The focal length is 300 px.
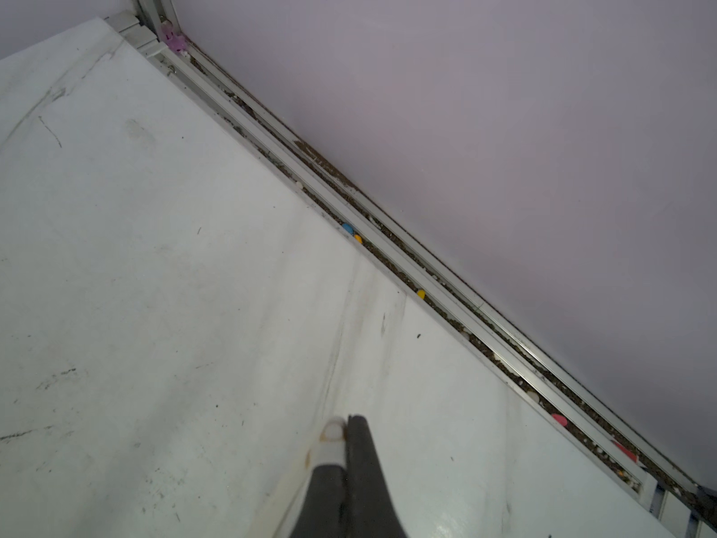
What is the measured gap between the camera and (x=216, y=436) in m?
0.193

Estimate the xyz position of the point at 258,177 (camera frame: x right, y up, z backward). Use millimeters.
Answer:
(-88, 75, -258)

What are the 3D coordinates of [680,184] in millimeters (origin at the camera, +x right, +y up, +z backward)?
(155, 38, -153)

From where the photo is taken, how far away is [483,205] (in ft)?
0.771

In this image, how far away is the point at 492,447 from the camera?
0.224 metres

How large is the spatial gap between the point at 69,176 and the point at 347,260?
23.0 centimetres

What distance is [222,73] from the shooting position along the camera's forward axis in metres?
0.342

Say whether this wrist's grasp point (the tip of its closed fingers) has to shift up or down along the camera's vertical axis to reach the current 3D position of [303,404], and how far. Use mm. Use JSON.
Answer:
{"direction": "down", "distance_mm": 39}

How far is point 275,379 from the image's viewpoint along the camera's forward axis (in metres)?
0.210

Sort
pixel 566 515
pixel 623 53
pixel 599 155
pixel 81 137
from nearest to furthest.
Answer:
pixel 623 53
pixel 599 155
pixel 566 515
pixel 81 137

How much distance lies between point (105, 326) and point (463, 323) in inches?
10.78

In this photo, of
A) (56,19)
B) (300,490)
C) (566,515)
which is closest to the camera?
(300,490)

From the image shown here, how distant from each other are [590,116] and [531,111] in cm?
2.7

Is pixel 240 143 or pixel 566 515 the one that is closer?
pixel 566 515

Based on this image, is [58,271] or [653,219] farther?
[58,271]

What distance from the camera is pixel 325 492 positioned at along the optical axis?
0.066 meters

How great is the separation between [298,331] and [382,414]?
81 millimetres

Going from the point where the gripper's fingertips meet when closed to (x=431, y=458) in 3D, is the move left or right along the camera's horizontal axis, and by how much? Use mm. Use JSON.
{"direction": "right", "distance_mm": 56}

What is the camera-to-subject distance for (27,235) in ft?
0.681

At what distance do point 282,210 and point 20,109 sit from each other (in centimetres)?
23.4

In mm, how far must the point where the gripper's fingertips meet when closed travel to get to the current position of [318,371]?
125

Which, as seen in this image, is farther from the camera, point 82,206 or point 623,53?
point 82,206

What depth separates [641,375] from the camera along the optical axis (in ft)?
0.813

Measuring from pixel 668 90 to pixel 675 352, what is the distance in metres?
0.168

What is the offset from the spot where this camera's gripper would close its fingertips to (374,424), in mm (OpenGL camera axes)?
(16, -53, -118)

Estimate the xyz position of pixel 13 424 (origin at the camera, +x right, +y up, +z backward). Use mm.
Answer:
(-208, -88, -173)

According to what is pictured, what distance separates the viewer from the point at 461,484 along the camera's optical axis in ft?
0.695
